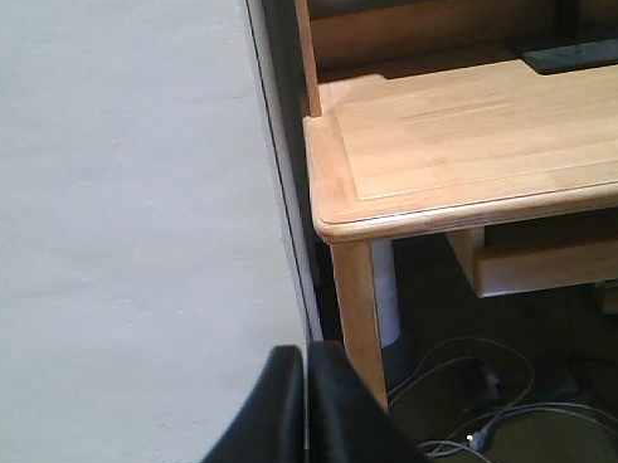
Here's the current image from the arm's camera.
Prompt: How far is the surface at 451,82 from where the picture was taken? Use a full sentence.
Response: Seen from the camera, the surface at 451,82 lies at a depth of 33.5 inches.

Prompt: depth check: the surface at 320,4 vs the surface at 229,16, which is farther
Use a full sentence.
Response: Of the surface at 320,4 and the surface at 229,16, the one sitting further away is the surface at 320,4.

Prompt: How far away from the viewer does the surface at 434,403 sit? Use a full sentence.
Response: Seen from the camera, the surface at 434,403 lies at a depth of 53.1 inches.

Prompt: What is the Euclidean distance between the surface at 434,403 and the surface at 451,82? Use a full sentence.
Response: As the crow flies, the surface at 434,403 to the surface at 451,82 is 30.0 inches.

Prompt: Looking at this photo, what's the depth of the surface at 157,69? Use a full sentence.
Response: Along the camera's viewing axis, the surface at 157,69 is 30.3 inches out.

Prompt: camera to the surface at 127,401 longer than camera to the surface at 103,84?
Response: yep

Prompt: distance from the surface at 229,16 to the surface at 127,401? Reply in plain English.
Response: Straight-line distance, the surface at 229,16 to the surface at 127,401: 25.6 inches.

